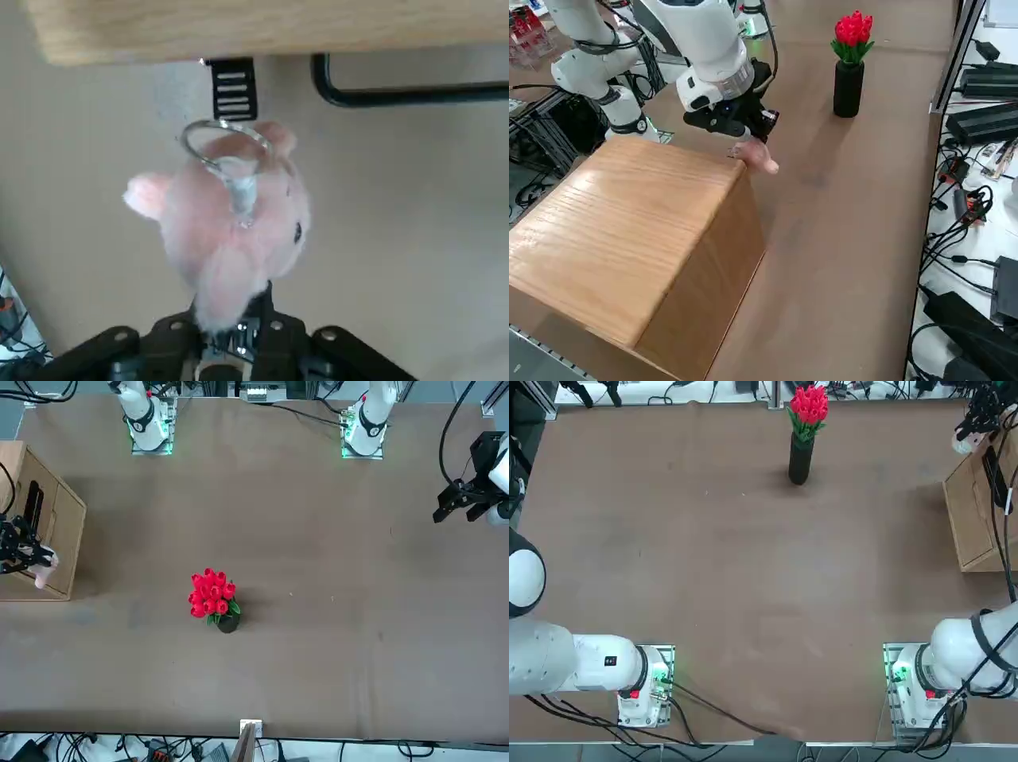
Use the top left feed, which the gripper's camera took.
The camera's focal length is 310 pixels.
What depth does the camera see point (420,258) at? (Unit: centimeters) Its depth is about 51.7 centimeters.
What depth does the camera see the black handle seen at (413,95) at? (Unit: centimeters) Its depth is about 14.8 centimeters.
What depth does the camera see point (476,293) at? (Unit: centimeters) Its depth is about 55.6 centimeters.
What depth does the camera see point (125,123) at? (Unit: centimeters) Its depth is about 39.6 centimeters.
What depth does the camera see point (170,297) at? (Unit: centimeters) Its depth is about 54.6 centimeters.
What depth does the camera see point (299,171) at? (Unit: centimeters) Its depth is about 43.7 centimeters.
